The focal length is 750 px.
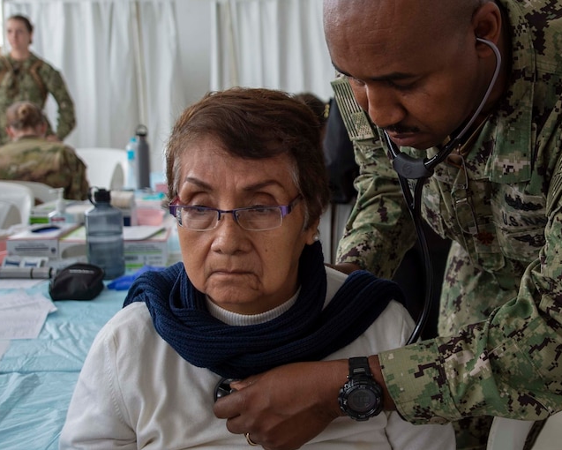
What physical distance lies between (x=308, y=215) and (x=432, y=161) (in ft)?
0.74

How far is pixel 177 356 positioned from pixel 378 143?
2.20 feet

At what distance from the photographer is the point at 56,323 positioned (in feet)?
6.35

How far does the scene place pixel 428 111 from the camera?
1090 millimetres

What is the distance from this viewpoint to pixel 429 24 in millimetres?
1020

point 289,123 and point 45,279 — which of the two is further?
point 45,279

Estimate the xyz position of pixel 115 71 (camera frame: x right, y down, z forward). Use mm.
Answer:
(-1479, -1377, 6847)

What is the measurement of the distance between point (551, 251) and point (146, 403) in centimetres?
66

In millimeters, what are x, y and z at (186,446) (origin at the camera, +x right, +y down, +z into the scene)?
(-146, 345, 1159)

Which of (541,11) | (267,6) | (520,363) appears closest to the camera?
(520,363)

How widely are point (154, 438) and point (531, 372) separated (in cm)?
58

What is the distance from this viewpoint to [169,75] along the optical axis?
269 inches

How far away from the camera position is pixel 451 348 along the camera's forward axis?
1115mm

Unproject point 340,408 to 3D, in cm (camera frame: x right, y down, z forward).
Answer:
(9, 27, 108)

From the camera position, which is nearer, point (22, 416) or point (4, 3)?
point (22, 416)

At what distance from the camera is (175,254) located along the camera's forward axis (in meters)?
2.80

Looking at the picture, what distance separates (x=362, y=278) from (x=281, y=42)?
5581 millimetres

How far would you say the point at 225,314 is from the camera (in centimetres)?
128

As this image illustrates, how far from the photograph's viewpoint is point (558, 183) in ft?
3.74

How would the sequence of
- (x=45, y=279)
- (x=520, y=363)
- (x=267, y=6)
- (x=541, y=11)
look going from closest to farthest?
1. (x=520, y=363)
2. (x=541, y=11)
3. (x=45, y=279)
4. (x=267, y=6)

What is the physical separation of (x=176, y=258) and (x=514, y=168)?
67.0 inches

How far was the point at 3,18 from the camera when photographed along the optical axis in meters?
6.95

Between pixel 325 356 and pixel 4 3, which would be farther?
pixel 4 3
